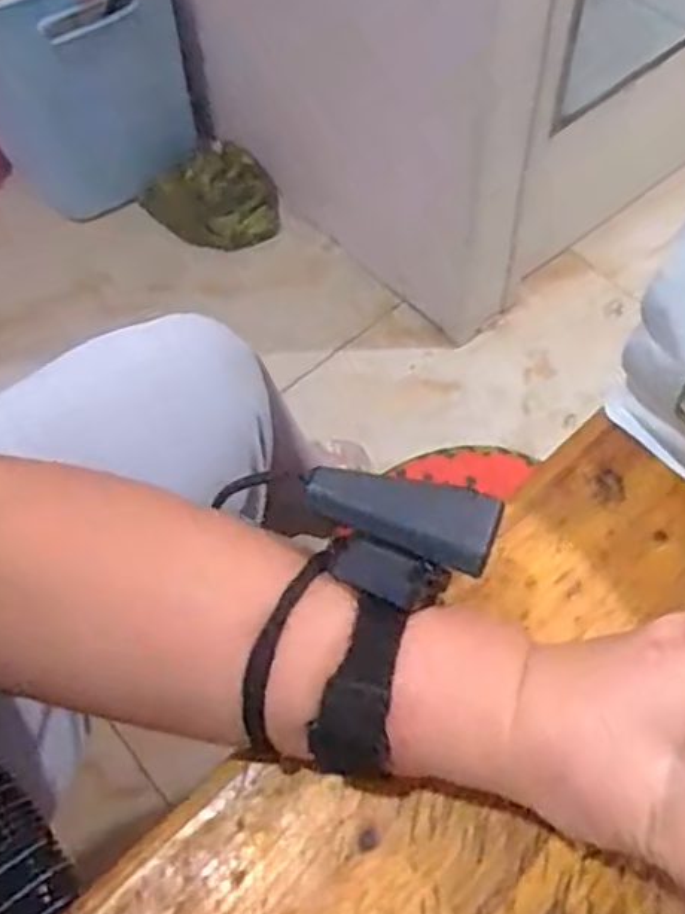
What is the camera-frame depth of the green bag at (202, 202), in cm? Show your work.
Edges: (140, 199), (278, 199)
Physical span across the line of sight ≈ 18.8 cm
Apparent span = 278 − 140 = 138 px
Focal length ≈ 870 px
Distance = focal length × physical span ÷ apparent span = 870 × 18.8 ÷ 138 = 118.5 cm
